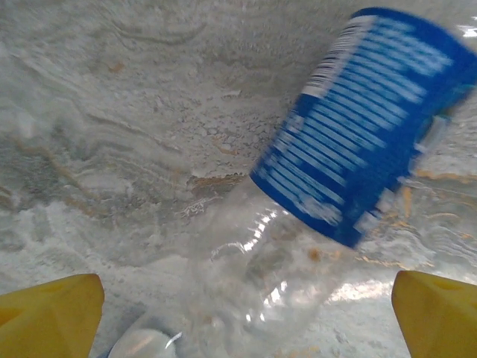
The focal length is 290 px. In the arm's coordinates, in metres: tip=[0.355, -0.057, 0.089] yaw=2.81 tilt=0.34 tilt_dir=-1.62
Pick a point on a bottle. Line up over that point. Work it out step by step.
Bottle: at (273, 253)
Spot straight below the gripper: (259, 225)
Error right in the image ≈ 0.008 m
Error up in the image ≈ -0.016 m
Image right, in the arm's axes = (cos(yaw), sin(yaw)) = (cos(2.81), sin(2.81)) = (-0.946, 0.326)
Image up, in the arm's axes = (-sin(yaw), cos(yaw)) = (-0.326, -0.946)
Move = error right × image right + error up × image up = 0.008 × (-0.946, 0.326) + (-0.016) × (-0.326, -0.946) = (-0.002, 0.018) m
Target = tip + move = (0.355, -0.057) + (-0.002, 0.018) = (0.353, -0.039) m
Distance to move = √((-0.002)² + 0.018²) = 0.018 m
Lined up before the move (within 0.02 m)? 0.018 < 0.02, so yes
